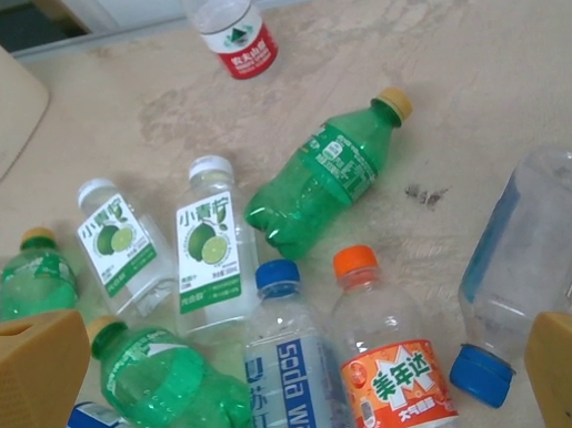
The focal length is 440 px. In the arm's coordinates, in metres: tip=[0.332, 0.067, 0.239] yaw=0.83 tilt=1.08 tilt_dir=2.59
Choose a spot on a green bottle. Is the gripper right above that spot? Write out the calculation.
Green bottle: at (341, 160)
Where the gripper would land: (417, 407)
Error right in the image ≈ -0.034 m
Error up in the image ≈ 0.163 m
Image right, in the arm's axes = (cos(yaw), sin(yaw)) = (cos(0.83), sin(0.83)) = (0.675, 0.738)
Image up, in the arm's axes = (-sin(yaw), cos(yaw)) = (-0.738, 0.675)
Move = error right · image right + error up · image up = -0.034 · (0.675, 0.738) + 0.163 · (-0.738, 0.675) = (-0.143, 0.085) m
Target = tip + move = (0.332, 0.067) + (-0.143, 0.085) = (0.189, 0.152) m
Length of the move = √((-0.143)² + 0.085²) = 0.166 m
Lined up (within 0.02 m)? 0.166 ≥ 0.02, so no
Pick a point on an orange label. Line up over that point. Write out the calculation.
Orange label: at (395, 383)
Where the gripper would land: (417, 407)
Error right in the image ≈ -0.011 m
Error up in the image ≈ 0.012 m
Image right, in the arm's axes = (cos(yaw), sin(yaw)) = (cos(0.83), sin(0.83)) = (0.675, 0.738)
Image up, in the arm's axes = (-sin(yaw), cos(yaw)) = (-0.738, 0.675)
Move = error right · image right + error up · image up = -0.011 · (0.675, 0.738) + 0.012 · (-0.738, 0.675) = (-0.016, 0.000) m
Target = tip + move = (0.332, 0.067) + (-0.016, 0.000) = (0.316, 0.067) m
Length of the move = √((-0.016)² + 0.000²) = 0.016 m
Lined up to begin with (within 0.02 m)? 0.016 < 0.02, so yes
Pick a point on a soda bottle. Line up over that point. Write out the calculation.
Soda bottle: at (525, 268)
Where the gripper would land: (417, 407)
Error right in the image ≈ 0.068 m
Error up in the image ≈ 0.068 m
Image right, in the arm's axes = (cos(yaw), sin(yaw)) = (cos(0.83), sin(0.83)) = (0.675, 0.738)
Image up, in the arm's axes = (-sin(yaw), cos(yaw)) = (-0.738, 0.675)
Move = error right · image right + error up · image up = 0.068 · (0.675, 0.738) + 0.068 · (-0.738, 0.675) = (-0.004, 0.096) m
Target = tip + move = (0.332, 0.067) + (-0.004, 0.096) = (0.328, 0.163) m
Length of the move = √((-0.004)² + 0.096²) = 0.096 m
Lined up to begin with (within 0.02 m)? 0.096 ≥ 0.02, so no
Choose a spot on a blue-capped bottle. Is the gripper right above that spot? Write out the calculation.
Blue-capped bottle: at (299, 401)
Where the gripper would land: (417, 407)
Error right in the image ≈ -0.066 m
Error up in the image ≈ 0.004 m
Image right, in the arm's axes = (cos(yaw), sin(yaw)) = (cos(0.83), sin(0.83)) = (0.675, 0.738)
Image up, in the arm's axes = (-sin(yaw), cos(yaw)) = (-0.738, 0.675)
Move = error right · image right + error up · image up = -0.066 · (0.675, 0.738) + 0.004 · (-0.738, 0.675) = (-0.048, -0.046) m
Target = tip + move = (0.332, 0.067) + (-0.048, -0.046) = (0.284, 0.021) m
Length of the move = √((-0.048)² + (-0.046)²) = 0.066 m
Lined up (within 0.02 m)? 0.066 ≥ 0.02, so no
